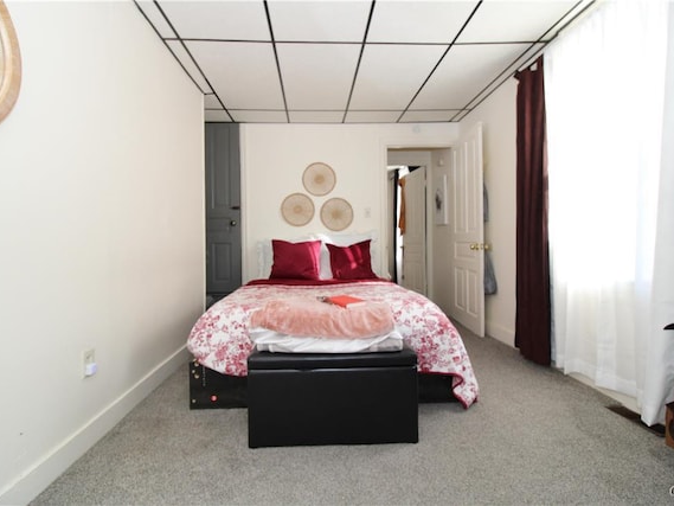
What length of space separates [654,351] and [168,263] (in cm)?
279

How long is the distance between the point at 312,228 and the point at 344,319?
2.50m

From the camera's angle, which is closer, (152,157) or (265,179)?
(152,157)

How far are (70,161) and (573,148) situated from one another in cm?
281

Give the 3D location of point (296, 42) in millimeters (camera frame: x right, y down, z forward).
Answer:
(-281, -1460, 2354)

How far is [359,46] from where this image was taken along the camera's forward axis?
7.98ft

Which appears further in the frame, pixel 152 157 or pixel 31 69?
pixel 152 157

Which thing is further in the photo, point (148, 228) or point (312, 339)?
point (148, 228)

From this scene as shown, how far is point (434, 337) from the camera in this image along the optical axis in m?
1.90

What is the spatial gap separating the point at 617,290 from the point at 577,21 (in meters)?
1.70

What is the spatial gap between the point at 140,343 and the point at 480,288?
285 centimetres

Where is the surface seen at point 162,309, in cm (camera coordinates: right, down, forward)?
(-119, 39, 231)

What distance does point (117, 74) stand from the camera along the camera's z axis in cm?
181

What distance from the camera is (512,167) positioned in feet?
9.77

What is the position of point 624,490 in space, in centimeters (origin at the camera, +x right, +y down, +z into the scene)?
(105, 87, 126)

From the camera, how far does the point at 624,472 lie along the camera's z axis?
1.36 metres

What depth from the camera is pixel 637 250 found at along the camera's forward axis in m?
1.77

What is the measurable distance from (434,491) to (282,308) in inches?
36.9

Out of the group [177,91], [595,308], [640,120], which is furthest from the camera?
[177,91]

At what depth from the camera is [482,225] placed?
3267 mm

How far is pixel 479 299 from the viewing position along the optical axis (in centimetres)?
333

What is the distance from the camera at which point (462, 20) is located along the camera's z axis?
7.08ft

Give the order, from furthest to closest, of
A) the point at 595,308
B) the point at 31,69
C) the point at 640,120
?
the point at 595,308 → the point at 640,120 → the point at 31,69
